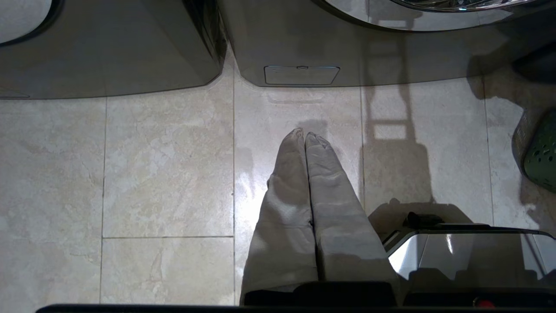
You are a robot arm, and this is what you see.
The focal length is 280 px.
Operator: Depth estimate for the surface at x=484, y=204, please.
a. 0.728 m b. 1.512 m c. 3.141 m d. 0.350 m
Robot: a. 0.728 m
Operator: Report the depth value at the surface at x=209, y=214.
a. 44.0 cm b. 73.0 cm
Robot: b. 73.0 cm
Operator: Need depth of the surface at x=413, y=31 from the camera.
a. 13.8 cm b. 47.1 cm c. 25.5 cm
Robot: b. 47.1 cm
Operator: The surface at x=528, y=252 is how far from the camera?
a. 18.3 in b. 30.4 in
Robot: a. 18.3 in
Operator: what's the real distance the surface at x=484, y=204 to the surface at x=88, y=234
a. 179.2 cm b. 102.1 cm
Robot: b. 102.1 cm
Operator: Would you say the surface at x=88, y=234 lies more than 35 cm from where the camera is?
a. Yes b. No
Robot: a. Yes
